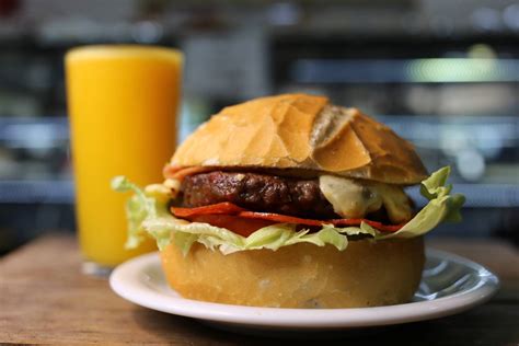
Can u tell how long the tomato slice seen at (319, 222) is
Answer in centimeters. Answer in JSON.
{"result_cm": 7.0}
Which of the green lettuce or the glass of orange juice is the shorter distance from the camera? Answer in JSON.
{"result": "green lettuce"}
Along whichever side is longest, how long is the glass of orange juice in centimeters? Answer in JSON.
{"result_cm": 13.8}
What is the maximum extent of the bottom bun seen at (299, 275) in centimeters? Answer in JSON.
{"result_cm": 11.0}
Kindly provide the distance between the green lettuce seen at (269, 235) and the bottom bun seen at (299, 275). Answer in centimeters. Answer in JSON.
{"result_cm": 2.2}
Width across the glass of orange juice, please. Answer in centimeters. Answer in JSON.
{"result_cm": 6.2}
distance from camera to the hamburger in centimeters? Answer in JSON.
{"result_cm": 43.1}
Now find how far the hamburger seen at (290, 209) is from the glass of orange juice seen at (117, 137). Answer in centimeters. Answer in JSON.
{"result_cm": 19.4}
